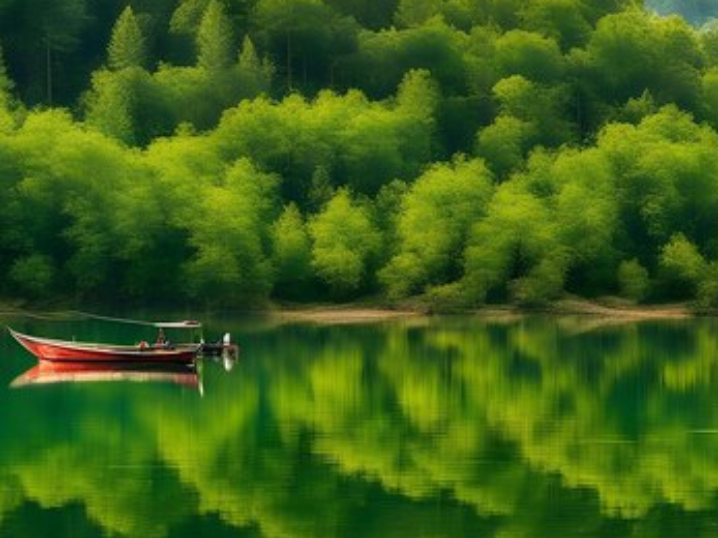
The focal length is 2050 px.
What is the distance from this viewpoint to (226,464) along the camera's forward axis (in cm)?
3690

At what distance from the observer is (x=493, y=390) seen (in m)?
53.2

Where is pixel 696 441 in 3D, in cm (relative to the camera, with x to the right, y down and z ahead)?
(658, 337, 4024)

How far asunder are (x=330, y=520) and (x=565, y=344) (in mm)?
47069

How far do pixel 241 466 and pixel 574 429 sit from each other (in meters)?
9.29

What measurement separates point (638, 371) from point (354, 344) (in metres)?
18.7

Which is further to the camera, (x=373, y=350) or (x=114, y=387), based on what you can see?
(x=373, y=350)

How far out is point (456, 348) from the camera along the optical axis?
2865 inches

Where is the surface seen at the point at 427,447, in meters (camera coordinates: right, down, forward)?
(1.31, 3.44, 39.39)

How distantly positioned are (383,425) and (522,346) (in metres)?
31.0

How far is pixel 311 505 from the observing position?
31.1m

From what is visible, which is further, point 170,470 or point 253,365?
point 253,365

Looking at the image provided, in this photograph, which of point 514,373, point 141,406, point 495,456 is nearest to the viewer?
point 495,456

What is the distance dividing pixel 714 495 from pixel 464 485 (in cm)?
408

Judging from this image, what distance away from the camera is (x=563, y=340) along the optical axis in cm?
7926

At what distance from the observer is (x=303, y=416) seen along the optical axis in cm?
4592

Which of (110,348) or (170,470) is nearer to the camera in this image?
(170,470)

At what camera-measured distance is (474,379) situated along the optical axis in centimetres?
5675

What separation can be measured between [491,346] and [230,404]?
25312 mm

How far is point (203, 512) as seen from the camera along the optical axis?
3054cm

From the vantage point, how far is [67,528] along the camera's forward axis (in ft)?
93.9

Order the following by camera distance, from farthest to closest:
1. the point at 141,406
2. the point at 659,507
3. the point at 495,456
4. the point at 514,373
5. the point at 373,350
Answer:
the point at 373,350 > the point at 514,373 > the point at 141,406 > the point at 495,456 > the point at 659,507

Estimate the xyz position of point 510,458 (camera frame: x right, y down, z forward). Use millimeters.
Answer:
(2760, 3462, 37563)
